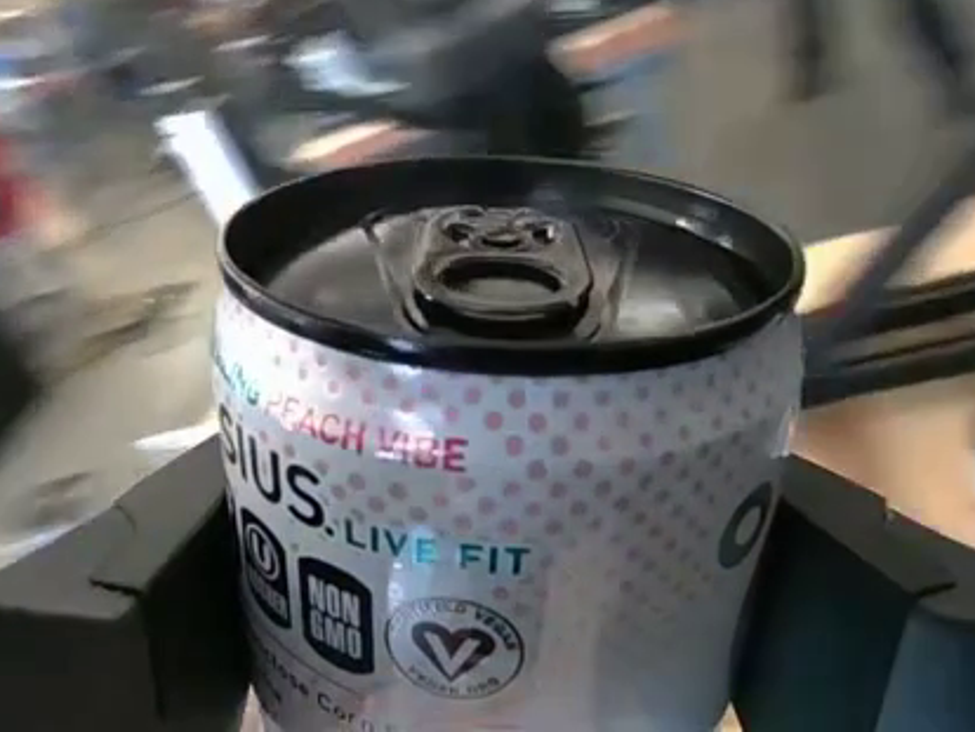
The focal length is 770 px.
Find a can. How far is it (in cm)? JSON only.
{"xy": [509, 356], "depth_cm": 5.8}
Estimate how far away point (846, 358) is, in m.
0.494
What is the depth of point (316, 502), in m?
0.064
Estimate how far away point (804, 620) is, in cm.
7.4
